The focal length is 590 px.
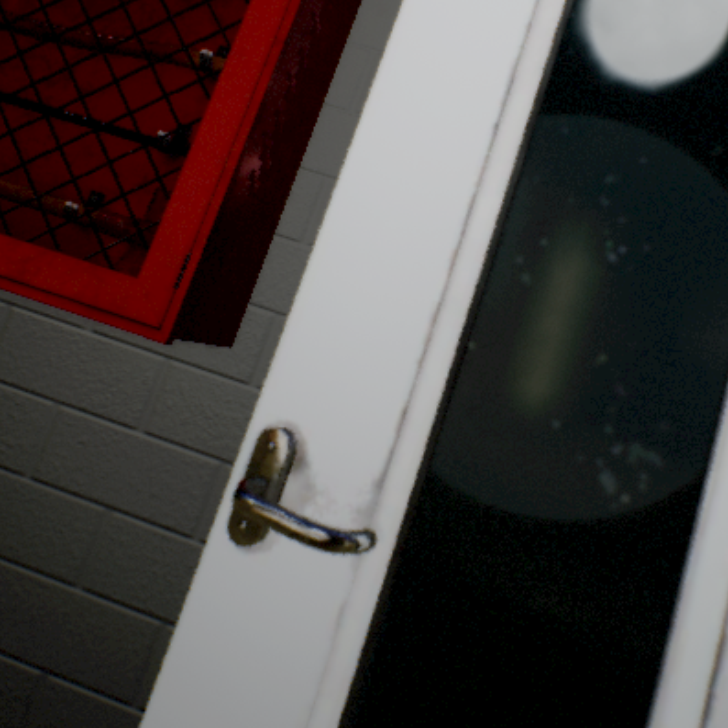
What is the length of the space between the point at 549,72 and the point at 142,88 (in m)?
1.14

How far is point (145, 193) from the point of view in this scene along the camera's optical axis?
1388 mm

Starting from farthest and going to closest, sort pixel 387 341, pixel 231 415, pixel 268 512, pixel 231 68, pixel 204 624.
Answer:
pixel 231 415, pixel 231 68, pixel 204 624, pixel 387 341, pixel 268 512

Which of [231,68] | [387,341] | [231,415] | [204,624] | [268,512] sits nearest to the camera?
[268,512]

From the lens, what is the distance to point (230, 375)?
1.35 metres

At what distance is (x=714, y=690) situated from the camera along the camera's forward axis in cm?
49

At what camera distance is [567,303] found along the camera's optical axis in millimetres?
587

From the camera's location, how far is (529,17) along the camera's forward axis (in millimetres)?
609

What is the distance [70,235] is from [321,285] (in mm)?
987

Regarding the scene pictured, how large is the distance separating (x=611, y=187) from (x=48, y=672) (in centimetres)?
145

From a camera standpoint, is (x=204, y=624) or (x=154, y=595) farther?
(x=154, y=595)

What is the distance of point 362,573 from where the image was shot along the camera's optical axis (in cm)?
61

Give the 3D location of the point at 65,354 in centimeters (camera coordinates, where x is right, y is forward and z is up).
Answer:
(-66, 142, 4)

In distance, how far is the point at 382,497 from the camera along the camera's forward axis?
1.99 ft

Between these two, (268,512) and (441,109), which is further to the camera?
(441,109)

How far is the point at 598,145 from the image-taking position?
59 centimetres

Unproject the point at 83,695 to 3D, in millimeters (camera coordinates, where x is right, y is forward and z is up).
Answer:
(-552, 1379, -651)

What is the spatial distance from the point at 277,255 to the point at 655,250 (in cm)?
93

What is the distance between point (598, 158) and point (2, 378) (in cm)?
137

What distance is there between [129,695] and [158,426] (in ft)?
1.74

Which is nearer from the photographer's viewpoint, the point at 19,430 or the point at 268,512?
the point at 268,512

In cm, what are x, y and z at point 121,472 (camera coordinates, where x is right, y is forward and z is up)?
(-51, 138, -22)

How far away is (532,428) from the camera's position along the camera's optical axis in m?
0.59
